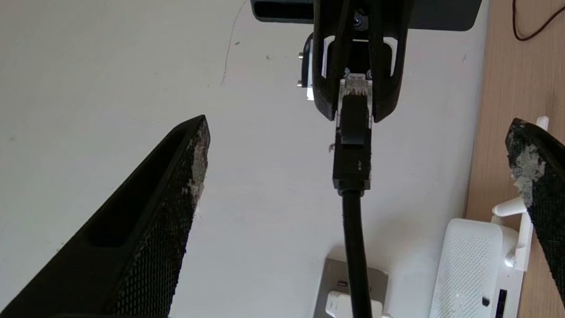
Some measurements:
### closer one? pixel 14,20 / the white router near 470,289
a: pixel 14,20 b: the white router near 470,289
b

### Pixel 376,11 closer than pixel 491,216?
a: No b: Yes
b

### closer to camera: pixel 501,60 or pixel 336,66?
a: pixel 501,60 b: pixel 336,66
b

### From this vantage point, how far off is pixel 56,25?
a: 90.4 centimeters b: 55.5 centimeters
b

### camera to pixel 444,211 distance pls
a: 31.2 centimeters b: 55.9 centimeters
b

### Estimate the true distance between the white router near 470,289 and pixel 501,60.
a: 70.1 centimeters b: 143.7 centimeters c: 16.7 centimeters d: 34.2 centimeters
d

